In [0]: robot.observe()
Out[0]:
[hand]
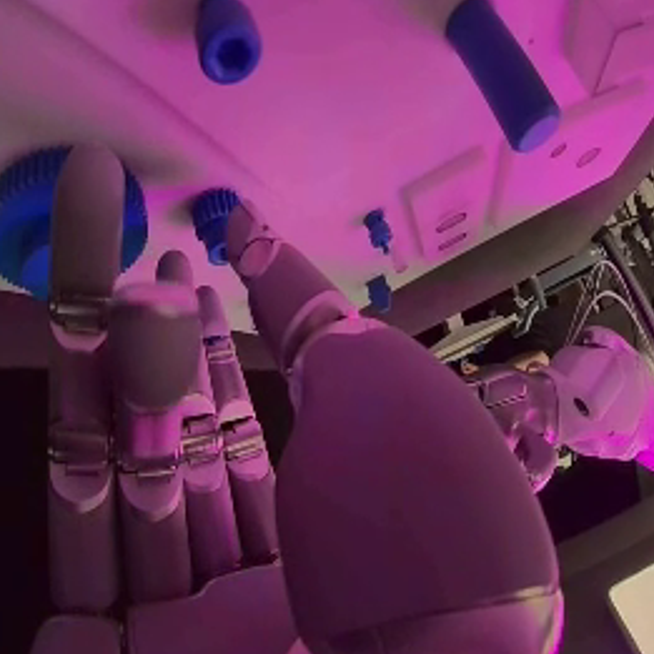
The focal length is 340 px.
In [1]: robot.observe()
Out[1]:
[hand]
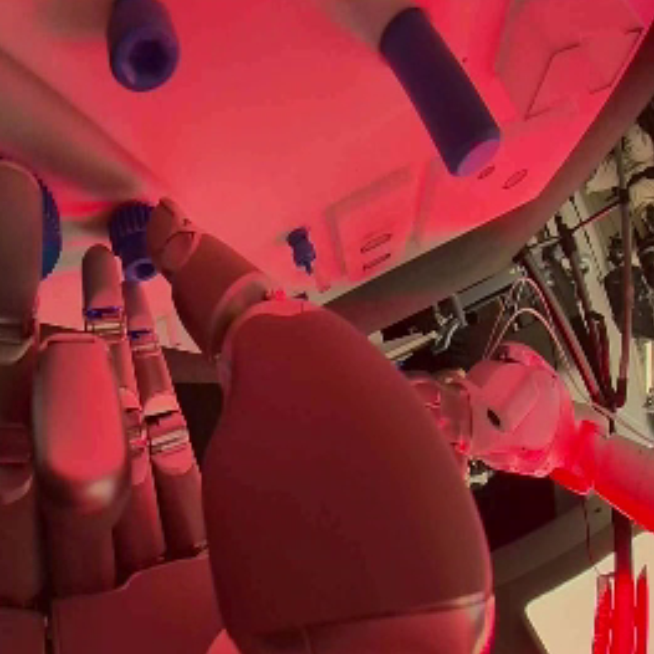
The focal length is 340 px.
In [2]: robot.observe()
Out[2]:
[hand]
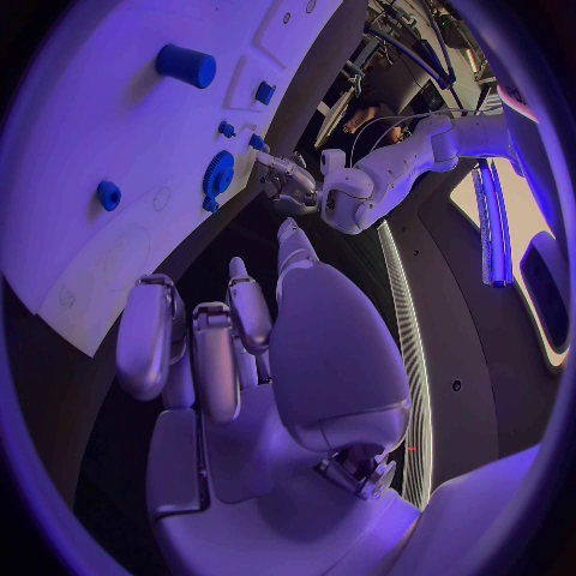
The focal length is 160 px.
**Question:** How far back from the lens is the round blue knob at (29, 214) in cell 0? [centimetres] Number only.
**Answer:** 7.9

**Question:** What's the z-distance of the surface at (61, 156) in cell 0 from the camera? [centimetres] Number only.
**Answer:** 7.9

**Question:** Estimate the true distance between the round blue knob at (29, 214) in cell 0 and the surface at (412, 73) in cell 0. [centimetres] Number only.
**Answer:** 12.9

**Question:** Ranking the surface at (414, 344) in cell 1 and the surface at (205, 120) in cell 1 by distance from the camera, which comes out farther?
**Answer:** surface at (414, 344) in cell 1

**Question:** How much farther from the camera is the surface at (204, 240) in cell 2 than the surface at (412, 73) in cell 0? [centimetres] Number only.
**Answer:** 23.8

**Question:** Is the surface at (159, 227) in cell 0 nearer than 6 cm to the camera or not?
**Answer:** No.

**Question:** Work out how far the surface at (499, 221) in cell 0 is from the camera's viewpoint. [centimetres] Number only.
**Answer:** 27.5

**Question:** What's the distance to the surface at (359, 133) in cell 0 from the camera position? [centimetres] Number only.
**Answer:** 12.5

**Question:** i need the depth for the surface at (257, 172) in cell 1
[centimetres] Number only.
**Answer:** 12.5

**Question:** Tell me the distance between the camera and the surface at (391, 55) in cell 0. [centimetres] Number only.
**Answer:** 9.3

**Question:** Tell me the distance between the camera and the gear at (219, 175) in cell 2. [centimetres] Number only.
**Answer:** 19.7

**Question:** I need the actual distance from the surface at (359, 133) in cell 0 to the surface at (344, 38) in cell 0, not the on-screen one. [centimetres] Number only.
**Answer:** 4.3

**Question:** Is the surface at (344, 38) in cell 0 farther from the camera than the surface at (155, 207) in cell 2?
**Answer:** No.

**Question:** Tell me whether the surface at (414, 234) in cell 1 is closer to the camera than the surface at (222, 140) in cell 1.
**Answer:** No.

